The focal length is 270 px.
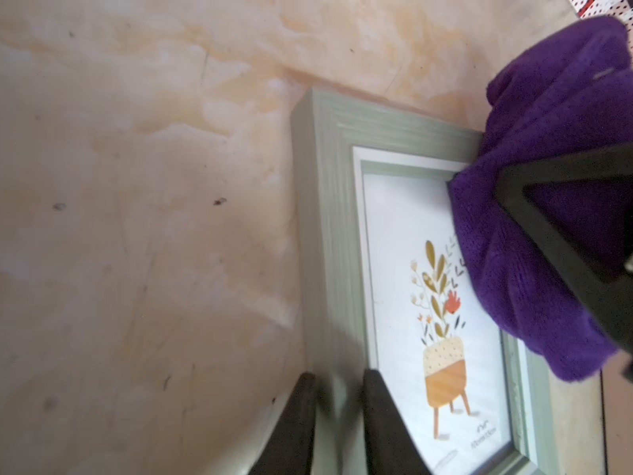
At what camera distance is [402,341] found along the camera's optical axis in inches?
4.63

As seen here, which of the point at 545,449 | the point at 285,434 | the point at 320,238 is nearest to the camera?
the point at 285,434

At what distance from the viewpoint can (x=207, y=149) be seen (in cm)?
9.5

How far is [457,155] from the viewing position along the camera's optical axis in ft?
0.447

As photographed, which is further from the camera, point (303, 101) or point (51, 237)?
point (303, 101)

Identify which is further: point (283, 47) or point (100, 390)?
point (283, 47)

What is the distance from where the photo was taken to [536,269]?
0.113 m

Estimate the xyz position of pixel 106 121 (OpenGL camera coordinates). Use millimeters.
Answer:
(-62, 33, -84)

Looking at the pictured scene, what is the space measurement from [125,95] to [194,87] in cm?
2.0

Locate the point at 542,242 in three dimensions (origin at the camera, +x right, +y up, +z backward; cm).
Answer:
(9.7, -0.2, -10.7)

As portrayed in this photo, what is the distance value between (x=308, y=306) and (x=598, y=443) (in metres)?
0.313

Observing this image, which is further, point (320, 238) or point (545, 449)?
point (545, 449)

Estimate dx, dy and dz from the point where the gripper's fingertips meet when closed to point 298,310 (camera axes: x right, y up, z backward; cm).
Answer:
(-1.4, 2.2, -1.0)

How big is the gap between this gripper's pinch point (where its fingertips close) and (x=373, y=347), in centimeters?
1.9

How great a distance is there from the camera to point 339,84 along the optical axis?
0.402 ft

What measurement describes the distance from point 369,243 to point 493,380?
4.56 inches

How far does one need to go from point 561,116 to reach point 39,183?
179 mm

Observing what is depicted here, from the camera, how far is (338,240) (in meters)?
0.097

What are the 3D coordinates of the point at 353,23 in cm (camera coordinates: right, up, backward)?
(1.9, 10.0, -13.0)

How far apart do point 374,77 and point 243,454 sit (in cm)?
16.0

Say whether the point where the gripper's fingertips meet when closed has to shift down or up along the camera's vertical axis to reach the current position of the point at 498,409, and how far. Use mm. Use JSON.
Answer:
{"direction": "down", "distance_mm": 45}

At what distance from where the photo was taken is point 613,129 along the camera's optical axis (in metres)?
0.091

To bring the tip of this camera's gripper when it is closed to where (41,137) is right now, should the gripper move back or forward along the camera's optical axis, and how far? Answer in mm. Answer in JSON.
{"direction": "back", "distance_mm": 18}

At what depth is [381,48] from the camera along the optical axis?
0.447ft

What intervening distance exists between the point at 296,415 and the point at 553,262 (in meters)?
0.114

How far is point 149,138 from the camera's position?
0.288 ft

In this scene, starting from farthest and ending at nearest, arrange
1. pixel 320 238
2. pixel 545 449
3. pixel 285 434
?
pixel 545 449
pixel 320 238
pixel 285 434
